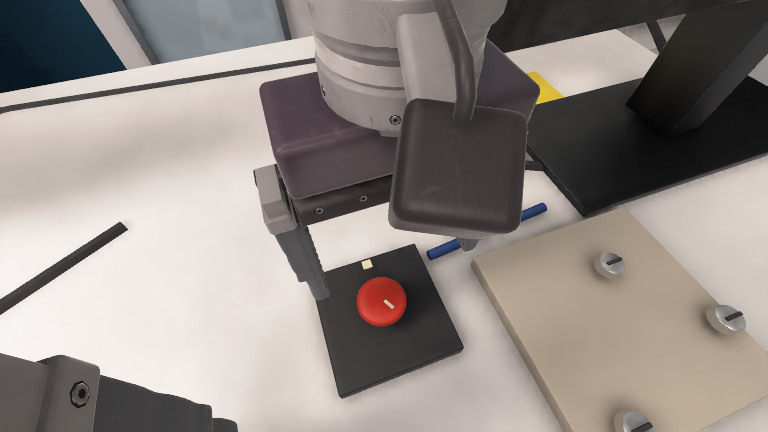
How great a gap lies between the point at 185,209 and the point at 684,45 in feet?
2.172

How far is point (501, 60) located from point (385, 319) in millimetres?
223

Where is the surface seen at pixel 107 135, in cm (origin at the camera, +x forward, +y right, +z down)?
(50.7, -42.0, -12.2)

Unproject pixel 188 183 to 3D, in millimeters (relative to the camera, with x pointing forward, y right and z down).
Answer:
(448, -263, -44)

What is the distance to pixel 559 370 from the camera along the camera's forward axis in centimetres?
29.0

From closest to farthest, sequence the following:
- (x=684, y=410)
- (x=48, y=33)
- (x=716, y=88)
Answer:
(x=684, y=410), (x=716, y=88), (x=48, y=33)

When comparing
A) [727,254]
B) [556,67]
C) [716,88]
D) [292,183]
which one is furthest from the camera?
[556,67]

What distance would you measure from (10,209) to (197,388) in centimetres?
37.1

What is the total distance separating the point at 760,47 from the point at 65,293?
2.678ft

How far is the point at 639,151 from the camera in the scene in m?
0.456

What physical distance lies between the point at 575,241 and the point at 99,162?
632 millimetres

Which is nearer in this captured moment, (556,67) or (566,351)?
(566,351)

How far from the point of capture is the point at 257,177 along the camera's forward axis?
0.523 ft

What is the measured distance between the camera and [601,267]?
0.332 meters

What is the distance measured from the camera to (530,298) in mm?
329

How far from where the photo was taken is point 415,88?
0.250ft

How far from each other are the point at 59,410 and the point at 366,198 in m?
0.114

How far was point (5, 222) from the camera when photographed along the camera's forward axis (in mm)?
414

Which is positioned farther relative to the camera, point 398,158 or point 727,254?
point 727,254

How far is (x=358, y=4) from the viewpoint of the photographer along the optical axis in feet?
0.279

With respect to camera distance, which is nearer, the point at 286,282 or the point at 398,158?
the point at 398,158

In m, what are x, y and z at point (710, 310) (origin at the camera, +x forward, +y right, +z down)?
(0.309, 0.303, 0.088)

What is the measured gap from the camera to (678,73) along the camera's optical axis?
43.4 centimetres
